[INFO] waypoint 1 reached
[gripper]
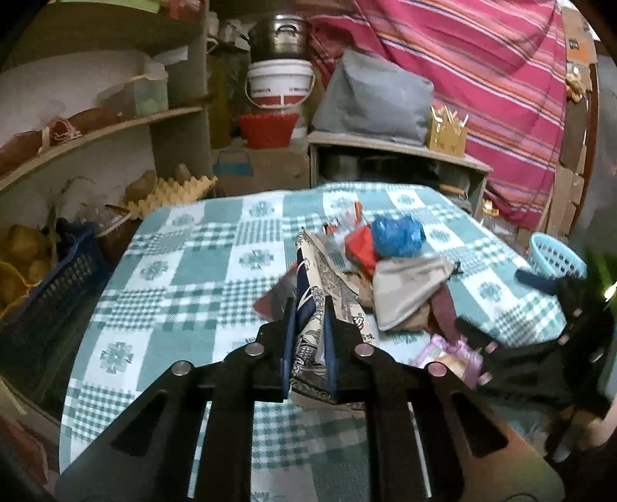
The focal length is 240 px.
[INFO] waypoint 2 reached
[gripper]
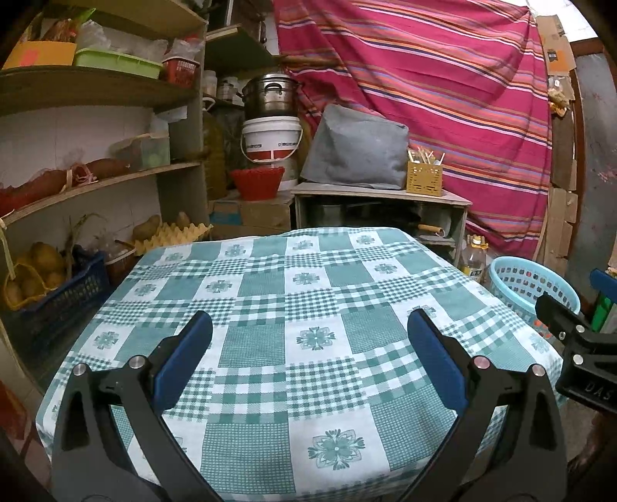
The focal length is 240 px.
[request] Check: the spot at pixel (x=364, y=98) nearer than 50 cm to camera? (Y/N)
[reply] N
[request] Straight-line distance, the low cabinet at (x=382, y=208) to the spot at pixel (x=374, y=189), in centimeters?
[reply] approximately 19.5 cm
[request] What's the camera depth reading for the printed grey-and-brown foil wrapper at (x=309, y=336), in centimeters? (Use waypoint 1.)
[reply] approximately 10.2 cm
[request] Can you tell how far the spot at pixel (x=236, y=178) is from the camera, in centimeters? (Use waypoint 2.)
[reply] approximately 92.0 cm
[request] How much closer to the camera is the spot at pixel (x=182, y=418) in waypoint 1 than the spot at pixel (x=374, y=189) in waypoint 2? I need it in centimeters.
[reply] 92.7 cm
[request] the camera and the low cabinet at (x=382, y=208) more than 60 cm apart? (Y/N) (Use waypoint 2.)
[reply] Y
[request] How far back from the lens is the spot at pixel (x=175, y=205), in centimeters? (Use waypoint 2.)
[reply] approximately 90.3 cm
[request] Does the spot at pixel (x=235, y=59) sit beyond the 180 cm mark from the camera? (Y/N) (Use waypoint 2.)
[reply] N
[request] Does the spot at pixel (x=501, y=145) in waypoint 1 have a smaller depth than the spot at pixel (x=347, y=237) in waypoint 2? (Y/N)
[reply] N
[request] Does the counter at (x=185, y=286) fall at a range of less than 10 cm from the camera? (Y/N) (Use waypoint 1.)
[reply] N
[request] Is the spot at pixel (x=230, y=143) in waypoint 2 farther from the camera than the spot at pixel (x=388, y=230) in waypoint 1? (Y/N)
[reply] Y
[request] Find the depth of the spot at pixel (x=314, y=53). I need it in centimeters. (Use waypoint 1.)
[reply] approximately 92.0 cm
